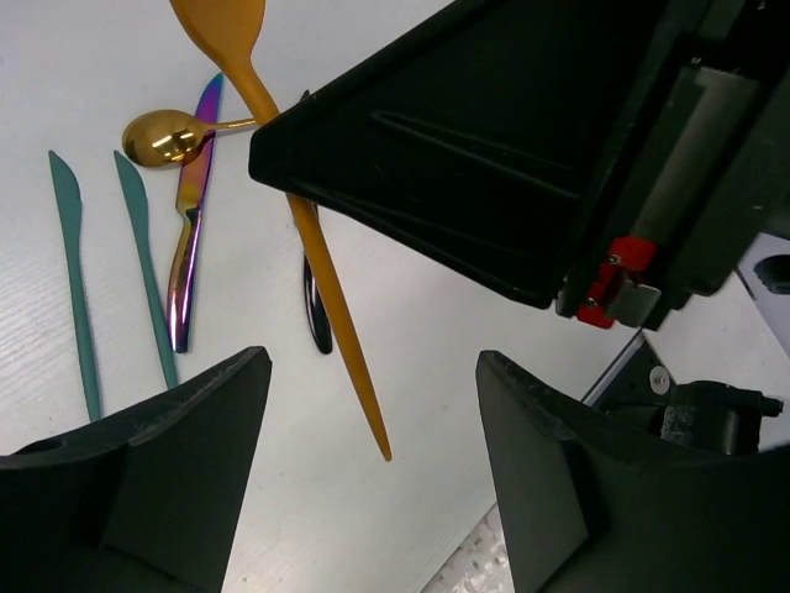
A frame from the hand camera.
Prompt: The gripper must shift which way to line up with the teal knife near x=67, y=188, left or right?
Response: Left, no doubt.

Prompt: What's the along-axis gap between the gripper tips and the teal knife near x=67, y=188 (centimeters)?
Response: 17.6 centimeters from the fingertips.

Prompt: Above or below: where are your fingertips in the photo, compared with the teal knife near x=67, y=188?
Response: In the photo, the fingertips are below the teal knife near x=67, y=188.

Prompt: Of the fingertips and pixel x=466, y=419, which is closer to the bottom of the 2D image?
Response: Pixel x=466, y=419 is nearer the bottom of the 2D image than the fingertips.

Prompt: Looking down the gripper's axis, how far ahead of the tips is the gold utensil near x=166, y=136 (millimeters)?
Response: 228 millimeters along the approach axis.

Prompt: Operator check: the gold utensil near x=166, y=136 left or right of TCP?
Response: It's left for the gold utensil near x=166, y=136.

